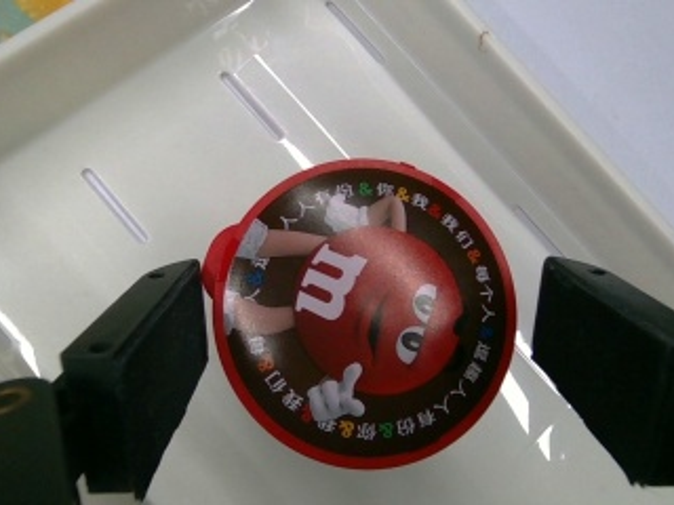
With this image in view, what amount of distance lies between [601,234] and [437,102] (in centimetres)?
8.4

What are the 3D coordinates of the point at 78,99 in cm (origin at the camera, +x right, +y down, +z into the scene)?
(-9.4, -5.5, 16.4)

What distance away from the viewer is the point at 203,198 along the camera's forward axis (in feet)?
0.560

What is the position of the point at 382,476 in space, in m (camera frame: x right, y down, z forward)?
(0.016, 0.081, 0.165)

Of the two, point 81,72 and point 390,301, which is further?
point 81,72

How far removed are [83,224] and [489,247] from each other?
0.142 meters

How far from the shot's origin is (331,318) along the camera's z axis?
82 mm

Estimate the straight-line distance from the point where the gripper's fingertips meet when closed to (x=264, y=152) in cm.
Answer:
8.7

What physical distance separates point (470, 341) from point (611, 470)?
0.471 ft

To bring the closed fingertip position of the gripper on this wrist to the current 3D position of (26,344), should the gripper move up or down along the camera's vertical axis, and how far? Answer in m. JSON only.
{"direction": "down", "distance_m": 0.025}

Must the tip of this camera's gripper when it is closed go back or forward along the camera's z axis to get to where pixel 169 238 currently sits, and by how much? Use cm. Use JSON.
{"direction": "forward", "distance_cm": 5.4}

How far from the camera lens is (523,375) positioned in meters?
0.180

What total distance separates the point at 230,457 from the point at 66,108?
0.137 m

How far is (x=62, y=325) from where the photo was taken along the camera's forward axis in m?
0.155

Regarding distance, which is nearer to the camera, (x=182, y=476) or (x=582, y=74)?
(x=182, y=476)

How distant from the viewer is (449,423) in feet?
0.317

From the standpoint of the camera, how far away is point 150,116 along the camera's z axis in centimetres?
17.2

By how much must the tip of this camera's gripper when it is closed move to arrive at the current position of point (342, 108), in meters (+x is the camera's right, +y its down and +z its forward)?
(-0.005, -0.065, 0.074)

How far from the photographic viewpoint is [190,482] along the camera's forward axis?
0.154 meters

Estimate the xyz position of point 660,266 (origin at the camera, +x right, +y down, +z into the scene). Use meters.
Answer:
(0.118, 0.005, 0.167)

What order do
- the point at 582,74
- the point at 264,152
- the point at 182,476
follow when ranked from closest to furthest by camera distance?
the point at 182,476, the point at 264,152, the point at 582,74

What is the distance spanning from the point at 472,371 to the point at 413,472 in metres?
0.098

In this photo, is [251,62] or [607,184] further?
[251,62]

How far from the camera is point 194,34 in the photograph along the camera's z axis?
18.0 cm

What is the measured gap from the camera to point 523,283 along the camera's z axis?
18.6 cm

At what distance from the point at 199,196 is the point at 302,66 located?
0.225 ft

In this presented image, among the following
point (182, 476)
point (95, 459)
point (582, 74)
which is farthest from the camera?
point (582, 74)
